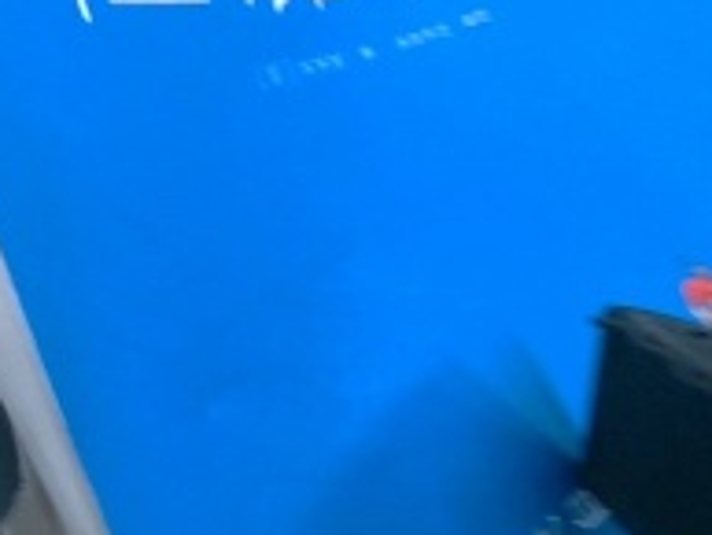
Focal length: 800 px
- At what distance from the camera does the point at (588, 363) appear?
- About 4.1 in
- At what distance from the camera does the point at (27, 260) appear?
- About 2.8 in
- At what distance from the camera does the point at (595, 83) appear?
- About 5.3 in
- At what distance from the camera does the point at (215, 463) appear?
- About 2.9 in
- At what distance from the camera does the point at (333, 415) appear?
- About 3.3 in
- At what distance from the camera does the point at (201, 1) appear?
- About 3.6 in
